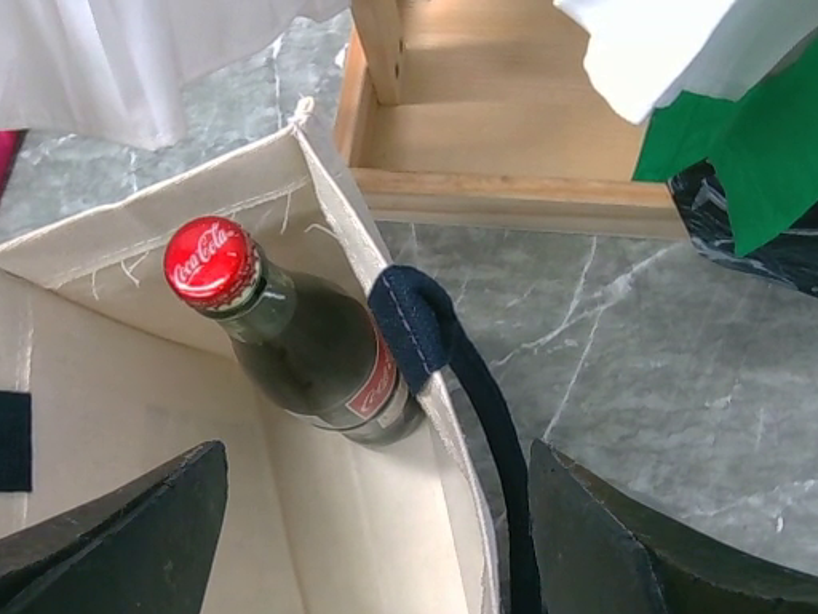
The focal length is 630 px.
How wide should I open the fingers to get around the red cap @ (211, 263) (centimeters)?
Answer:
It's about 2.7 centimeters across.
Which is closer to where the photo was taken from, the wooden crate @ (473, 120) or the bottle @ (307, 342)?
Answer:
The bottle is the nearer one.
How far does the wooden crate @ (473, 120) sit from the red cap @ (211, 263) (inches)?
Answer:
It's about 14.2 inches.
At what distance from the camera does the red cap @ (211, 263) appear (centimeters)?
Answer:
About 18.0 centimeters from the camera.
